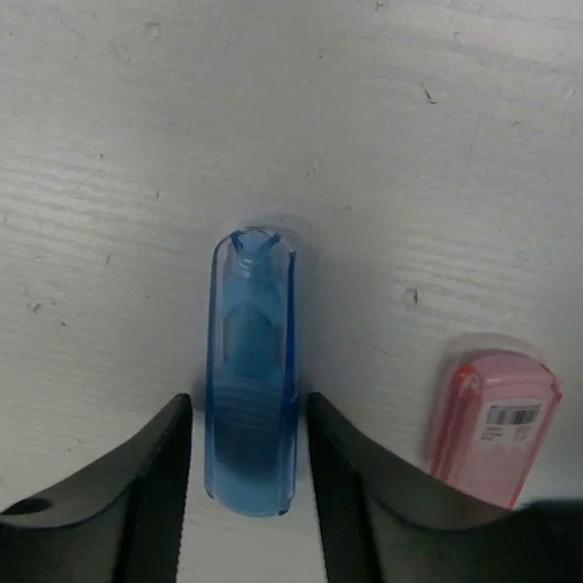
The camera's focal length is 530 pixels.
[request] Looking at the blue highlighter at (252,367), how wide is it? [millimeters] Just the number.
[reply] 23
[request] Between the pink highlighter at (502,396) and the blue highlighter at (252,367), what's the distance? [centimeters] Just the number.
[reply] 6.4
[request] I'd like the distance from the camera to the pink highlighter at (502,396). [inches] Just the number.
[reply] 5.2
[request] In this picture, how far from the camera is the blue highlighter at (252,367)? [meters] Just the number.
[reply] 0.129
